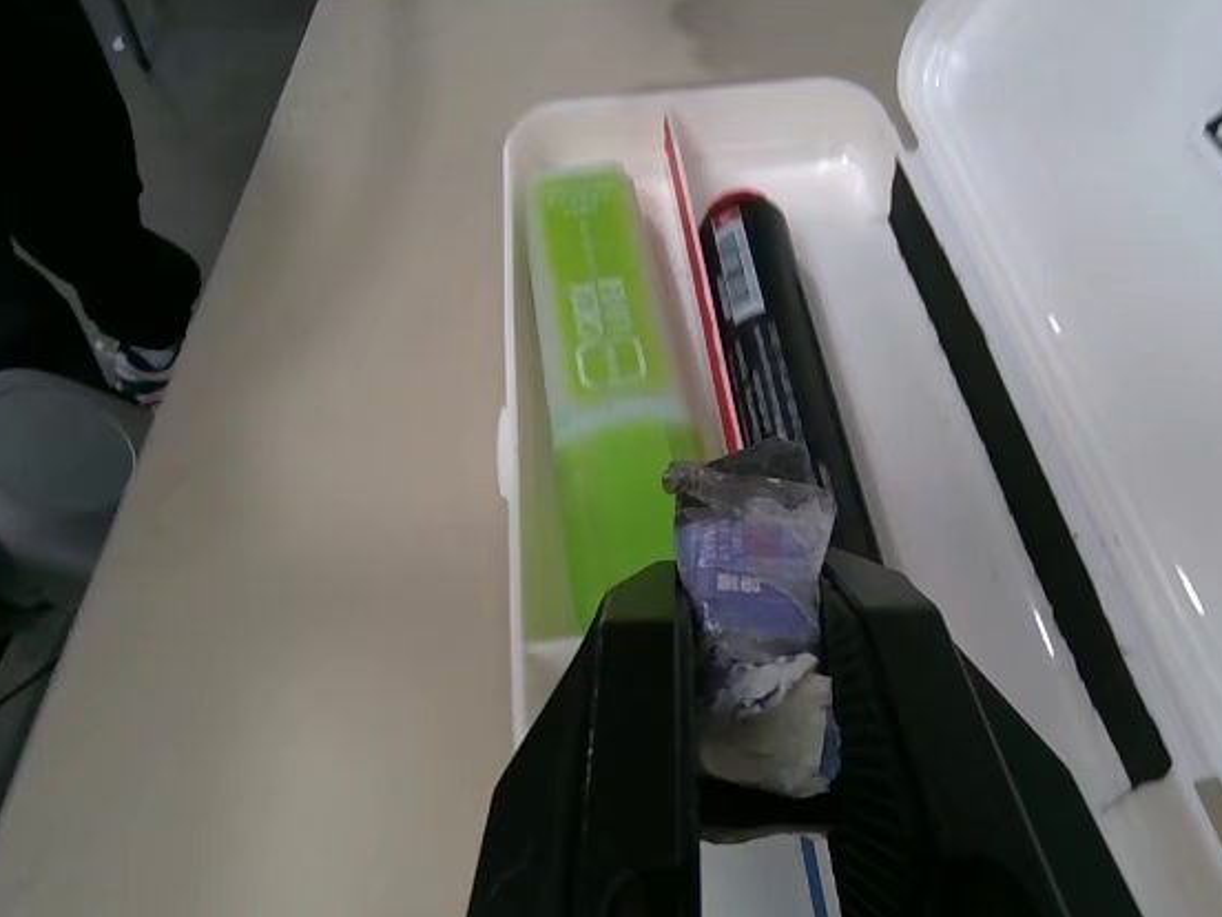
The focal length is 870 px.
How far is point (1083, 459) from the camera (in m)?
0.15
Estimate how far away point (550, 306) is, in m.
0.17
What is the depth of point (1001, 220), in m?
0.18
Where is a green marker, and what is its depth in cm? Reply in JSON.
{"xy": [620, 417], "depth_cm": 15.4}
